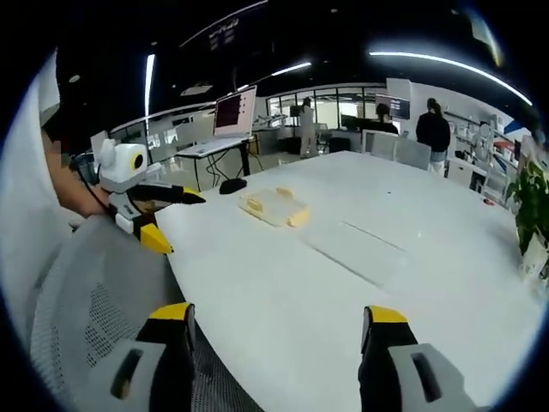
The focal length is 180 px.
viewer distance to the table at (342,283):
236 mm
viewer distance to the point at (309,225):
375 mm
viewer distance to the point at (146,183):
247 mm
